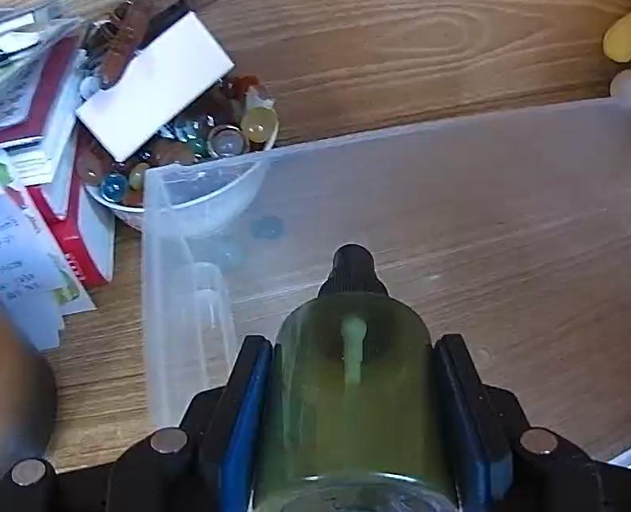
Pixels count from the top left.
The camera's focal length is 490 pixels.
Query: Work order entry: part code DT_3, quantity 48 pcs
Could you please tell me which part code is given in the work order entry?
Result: The part code given is DT_3.
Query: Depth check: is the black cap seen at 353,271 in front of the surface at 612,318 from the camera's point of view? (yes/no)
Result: Yes.
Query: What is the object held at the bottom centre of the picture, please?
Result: A green translucent bottle
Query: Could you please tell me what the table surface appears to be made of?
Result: Wood
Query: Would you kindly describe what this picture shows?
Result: A gripper holds a green translucent bottle with a black top over a clear plastic bin on a wooden table, with a bowl of colourful glassy pieces and some books and papers at the left.
